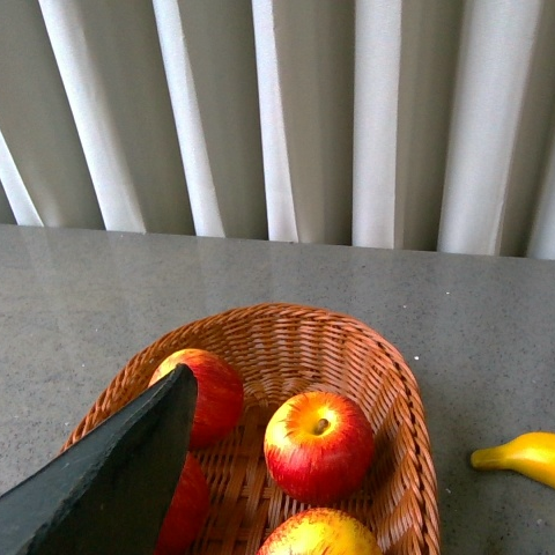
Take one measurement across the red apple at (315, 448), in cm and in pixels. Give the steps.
Real span ≈ 6.9 cm
Endpoints: (265, 448), (372, 448)
Span in pixels = 372 − 265 = 107 px
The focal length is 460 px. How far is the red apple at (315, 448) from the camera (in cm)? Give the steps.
Depth = focal length × real span / span in pixels = 460 × 6.9 / 107 = 29.7 cm
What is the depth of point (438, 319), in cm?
53.8
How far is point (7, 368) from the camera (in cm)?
47.3
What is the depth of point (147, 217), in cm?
74.3
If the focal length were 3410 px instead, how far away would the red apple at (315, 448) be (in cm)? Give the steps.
Depth = focal length × real span / span in pixels = 3410 × 6.9 / 107 = 219.9 cm
